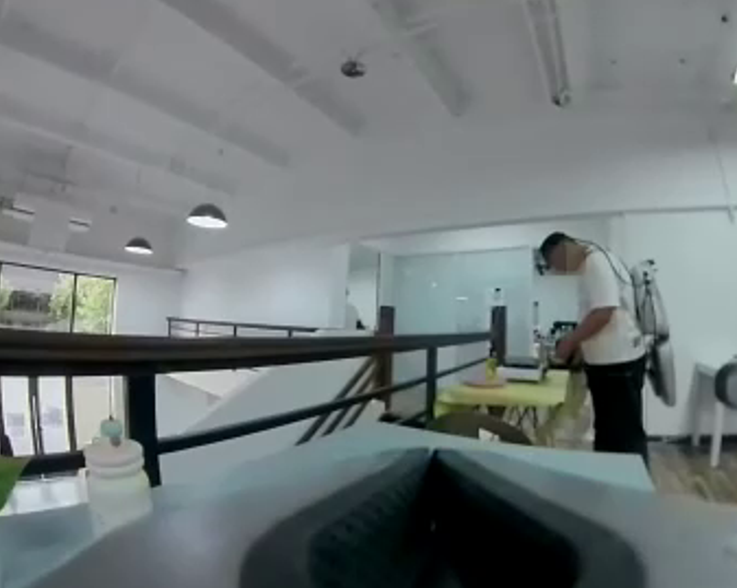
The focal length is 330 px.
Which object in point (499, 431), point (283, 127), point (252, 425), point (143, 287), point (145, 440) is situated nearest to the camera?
point (145, 440)

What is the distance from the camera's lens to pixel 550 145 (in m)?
2.963

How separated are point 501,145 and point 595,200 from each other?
1214 mm

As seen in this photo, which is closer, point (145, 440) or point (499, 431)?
point (145, 440)

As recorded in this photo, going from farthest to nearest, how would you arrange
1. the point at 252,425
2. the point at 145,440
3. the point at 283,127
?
1. the point at 283,127
2. the point at 252,425
3. the point at 145,440

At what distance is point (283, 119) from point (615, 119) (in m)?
4.036

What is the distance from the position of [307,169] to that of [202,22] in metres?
2.614

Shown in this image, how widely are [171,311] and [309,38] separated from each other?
207.68 inches

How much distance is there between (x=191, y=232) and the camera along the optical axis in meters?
6.547

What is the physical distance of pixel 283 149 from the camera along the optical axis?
16.252 ft

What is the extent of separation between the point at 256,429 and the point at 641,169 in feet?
12.058

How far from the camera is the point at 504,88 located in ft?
10.160

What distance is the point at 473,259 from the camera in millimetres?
5229

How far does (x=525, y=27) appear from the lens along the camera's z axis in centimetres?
219.0

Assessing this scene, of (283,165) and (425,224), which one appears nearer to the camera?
(425,224)

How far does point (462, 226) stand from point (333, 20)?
2.453 m

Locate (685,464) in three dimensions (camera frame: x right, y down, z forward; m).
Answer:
(2.401, 1.383, 1.681)

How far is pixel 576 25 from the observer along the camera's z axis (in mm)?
1844

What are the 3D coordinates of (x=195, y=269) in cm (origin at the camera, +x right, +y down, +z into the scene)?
(-347.7, -46.7, 640.4)

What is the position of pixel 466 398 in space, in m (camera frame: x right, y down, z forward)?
(0.507, 0.560, 1.636)

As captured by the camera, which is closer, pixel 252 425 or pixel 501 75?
pixel 252 425

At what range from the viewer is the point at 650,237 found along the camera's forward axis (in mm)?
2385

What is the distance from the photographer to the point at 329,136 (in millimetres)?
4460
